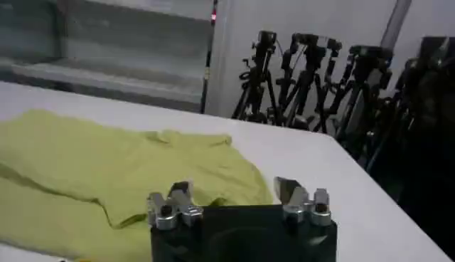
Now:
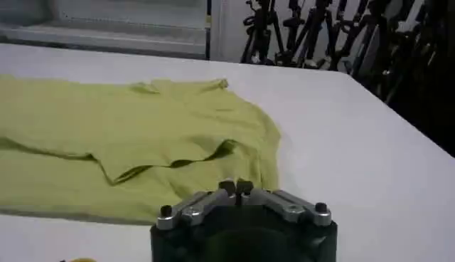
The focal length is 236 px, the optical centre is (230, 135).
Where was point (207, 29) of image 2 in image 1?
[205, 80]
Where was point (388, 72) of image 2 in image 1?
[372, 133]
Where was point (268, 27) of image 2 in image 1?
[261, 84]
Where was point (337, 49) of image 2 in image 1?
[325, 108]
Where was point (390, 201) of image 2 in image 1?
out of view
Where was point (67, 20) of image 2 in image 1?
[75, 60]
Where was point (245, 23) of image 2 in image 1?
[241, 78]
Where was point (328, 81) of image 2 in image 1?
[314, 143]
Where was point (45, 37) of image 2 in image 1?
[50, 75]
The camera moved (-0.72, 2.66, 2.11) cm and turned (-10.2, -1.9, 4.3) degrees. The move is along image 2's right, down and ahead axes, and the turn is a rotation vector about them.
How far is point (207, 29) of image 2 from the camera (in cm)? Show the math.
Match in image 1: (205, 80)
Lens distortion: small
Without the rotation = (205, 80) rotated by (10.2, 1.9, -4.3) degrees = (206, 35)
Parallax in y = 35 - 29 = 6 px, too small to triangulate
Depth ≈ 90.8 cm
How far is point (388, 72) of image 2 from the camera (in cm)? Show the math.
Match in image 1: (372, 133)
Lens distortion: small
Without the rotation = (372, 133) rotated by (10.2, 1.9, -4.3) degrees = (384, 78)
Parallax in y = 78 - 72 = 6 px, too small to triangulate
Depth ≈ 106.3 cm
